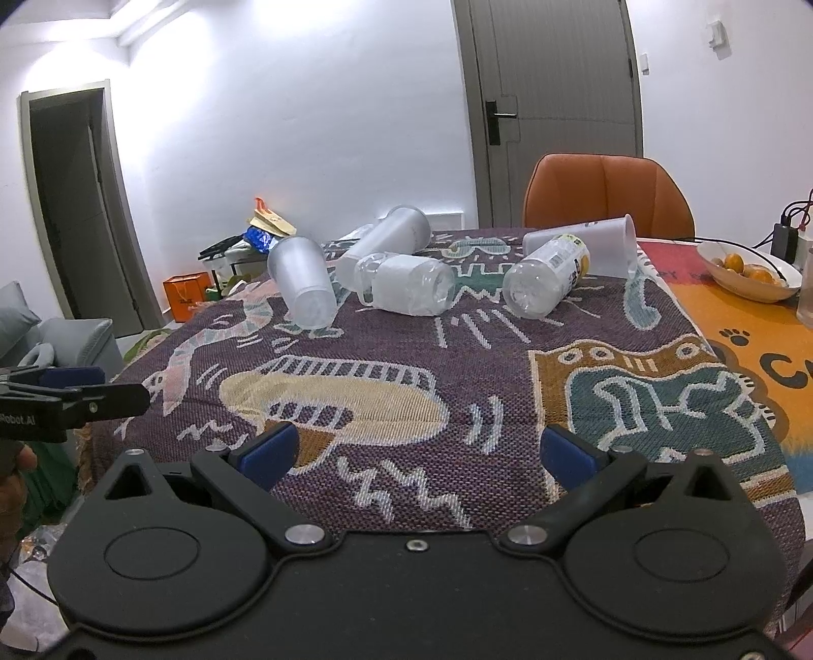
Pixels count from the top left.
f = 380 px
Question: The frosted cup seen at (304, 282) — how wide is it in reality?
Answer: 6.5 centimeters.

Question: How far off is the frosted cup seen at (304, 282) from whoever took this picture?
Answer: 41.9 centimeters.

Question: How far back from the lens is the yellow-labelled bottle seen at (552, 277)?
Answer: 36.5 centimeters.

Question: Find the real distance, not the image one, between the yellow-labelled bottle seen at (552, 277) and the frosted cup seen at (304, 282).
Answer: 27.2 centimeters.

